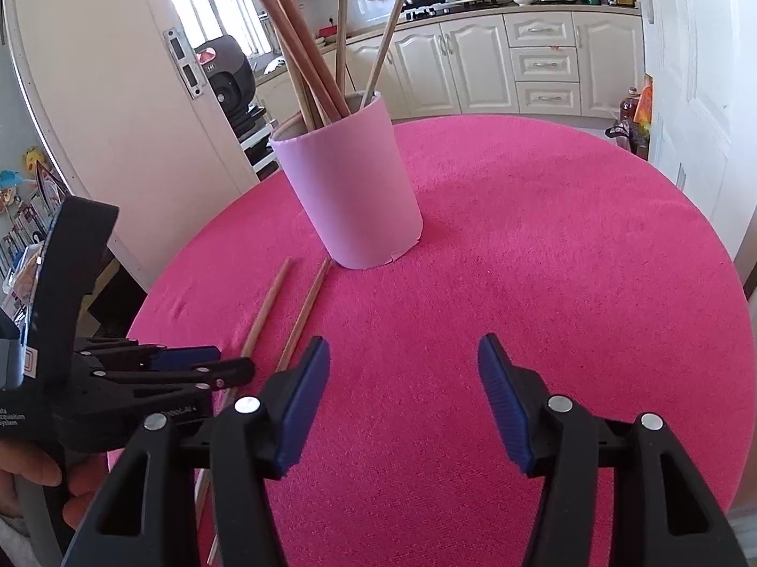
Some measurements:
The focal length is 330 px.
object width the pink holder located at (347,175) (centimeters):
7.2
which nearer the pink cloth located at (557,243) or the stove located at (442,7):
pink cloth
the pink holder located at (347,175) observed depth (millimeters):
191
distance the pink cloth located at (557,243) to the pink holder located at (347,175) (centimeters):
14.3
